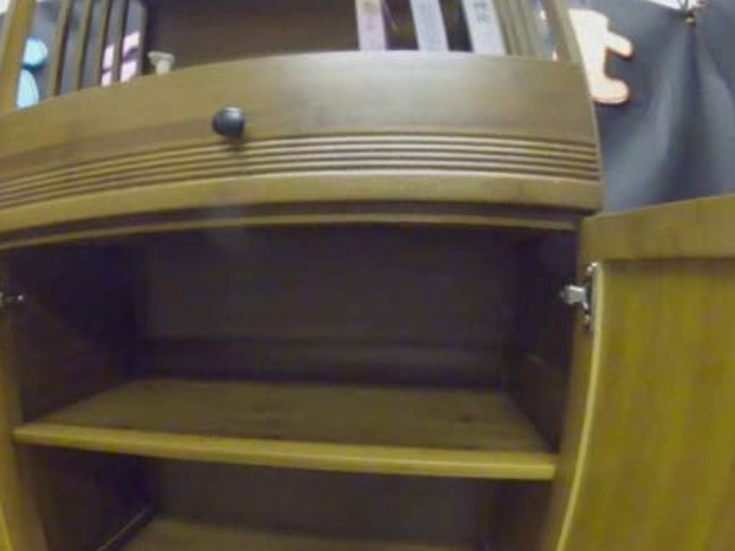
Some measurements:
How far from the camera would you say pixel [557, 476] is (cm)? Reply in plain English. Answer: Looking through the camera, pixel [557, 476] is about 40.4cm away.
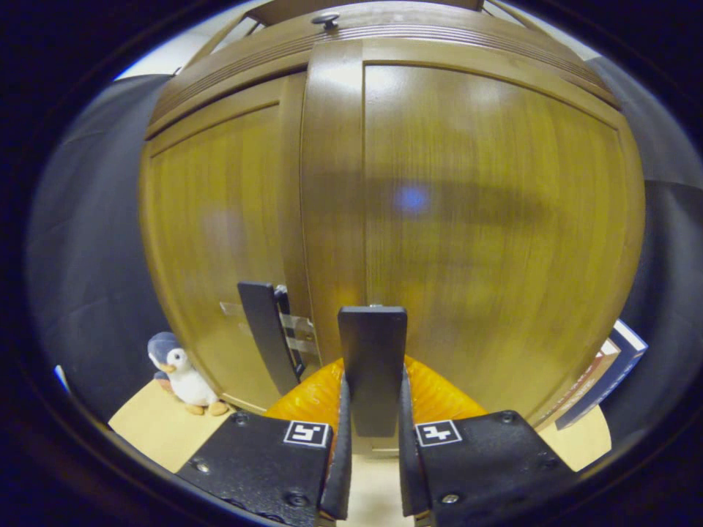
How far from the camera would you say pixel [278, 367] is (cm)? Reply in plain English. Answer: Looking through the camera, pixel [278, 367] is about 17.6cm away.
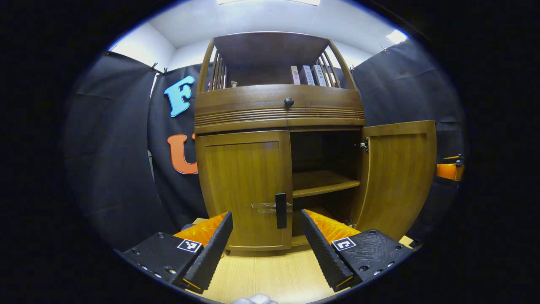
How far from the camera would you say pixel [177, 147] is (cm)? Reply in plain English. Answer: Looking through the camera, pixel [177, 147] is about 72.7cm away.
